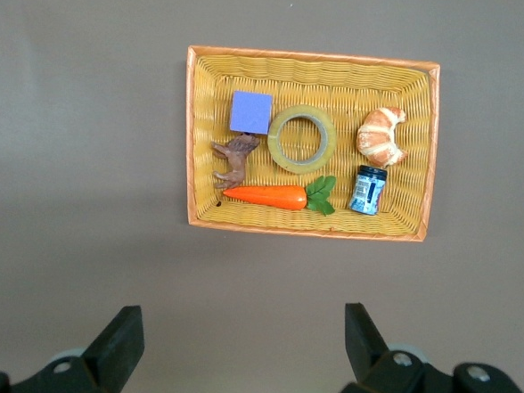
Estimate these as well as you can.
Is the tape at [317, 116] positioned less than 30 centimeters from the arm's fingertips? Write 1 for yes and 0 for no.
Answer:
0
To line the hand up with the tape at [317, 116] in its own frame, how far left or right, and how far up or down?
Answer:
right: 9.5 centimeters; up: 12.2 centimeters
